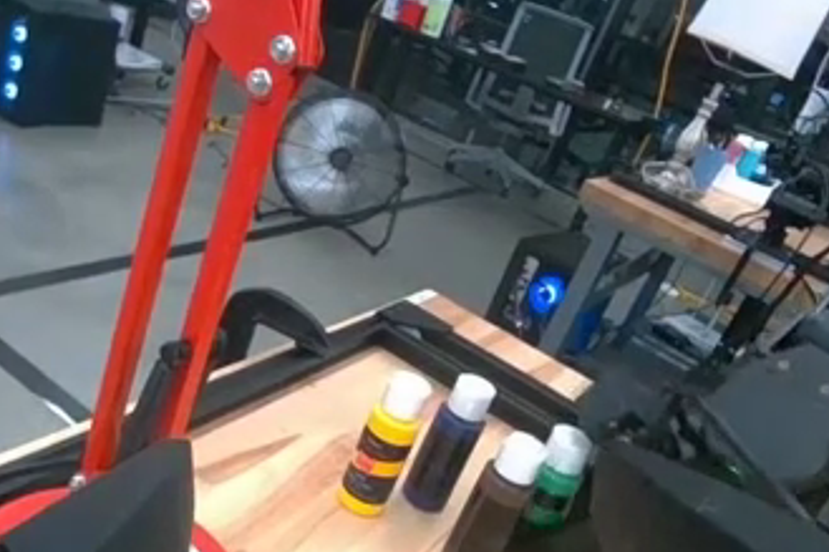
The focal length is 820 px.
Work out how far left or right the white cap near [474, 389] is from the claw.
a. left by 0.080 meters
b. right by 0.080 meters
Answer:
b.
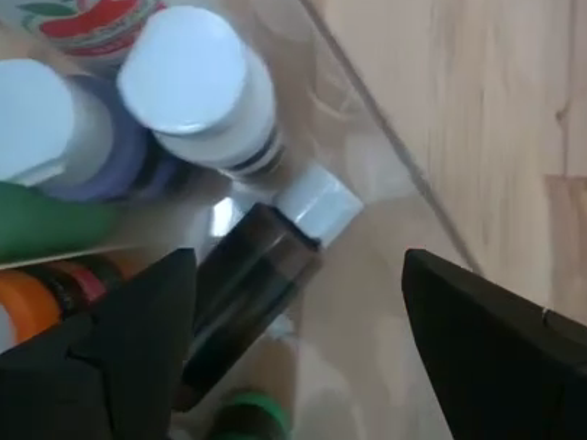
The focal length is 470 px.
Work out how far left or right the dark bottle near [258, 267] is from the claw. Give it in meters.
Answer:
Left by 0.013 meters
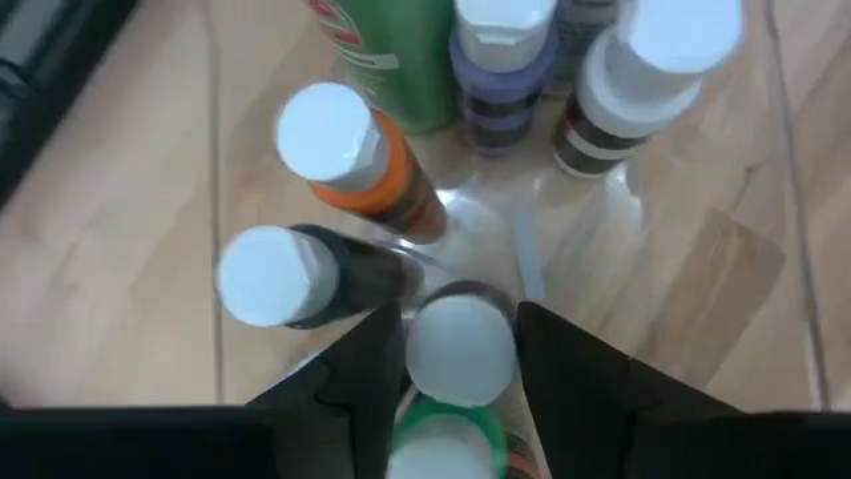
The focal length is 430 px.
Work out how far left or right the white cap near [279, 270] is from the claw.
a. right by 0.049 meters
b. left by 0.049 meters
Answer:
b.
